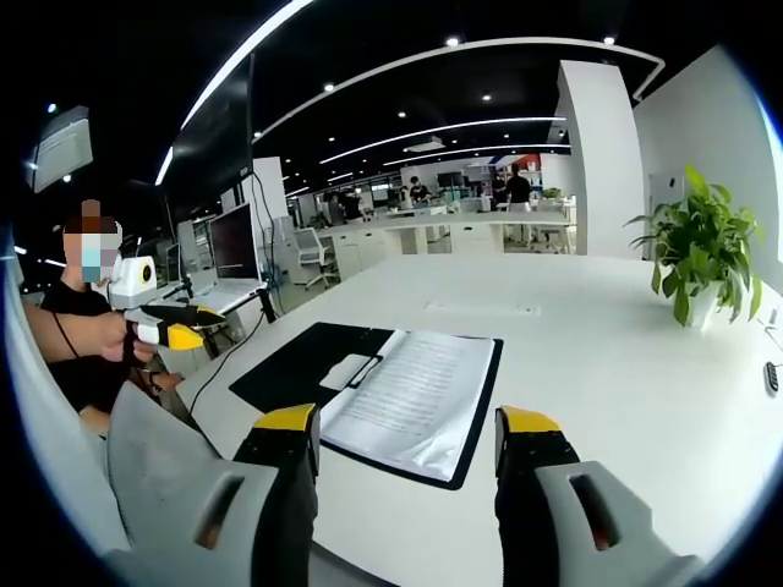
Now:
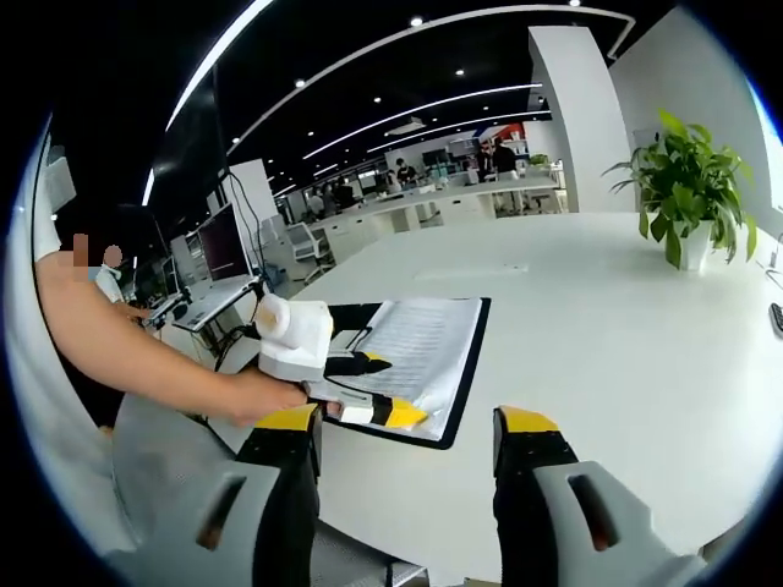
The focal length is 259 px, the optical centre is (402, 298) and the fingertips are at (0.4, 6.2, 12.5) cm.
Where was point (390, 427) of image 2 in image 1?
[400, 463]
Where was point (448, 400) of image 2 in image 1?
[459, 442]
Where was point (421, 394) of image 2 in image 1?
[432, 434]
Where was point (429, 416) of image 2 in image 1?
[440, 456]
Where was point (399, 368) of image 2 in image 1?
[410, 404]
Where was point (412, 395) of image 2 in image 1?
[424, 434]
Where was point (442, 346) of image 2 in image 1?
[454, 386]
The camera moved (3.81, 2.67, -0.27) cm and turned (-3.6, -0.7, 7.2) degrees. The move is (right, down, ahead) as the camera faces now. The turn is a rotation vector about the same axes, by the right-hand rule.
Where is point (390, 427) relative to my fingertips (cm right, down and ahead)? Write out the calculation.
Match in image 1: (400, 463)
Lens distortion: too large to triangulate
Depth by eye ≈ 25.3 cm
Right of the camera ≈ -1.3 cm
Down from the camera ≈ 13.8 cm
Offset = (right, down, depth) - fingertips = (-1.3, 13.8, 25.3) - (0.4, 6.2, 12.5) = (-1.7, 7.6, 12.8) cm
Would the fingertips close on that exact spot? no
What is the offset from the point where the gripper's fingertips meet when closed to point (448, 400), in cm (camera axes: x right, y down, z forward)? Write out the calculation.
Match in image 1: (459, 442)
Lens distortion: too large to triangulate
Depth by eye ≈ 28.2 cm
Right of the camera ≈ 5.3 cm
Down from the camera ≈ 11.8 cm
Offset = (right, down, depth) - fingertips = (5.3, 11.8, 28.2) - (0.4, 6.2, 12.5) = (4.9, 5.6, 15.7) cm
Would the fingertips close on that exact spot? no
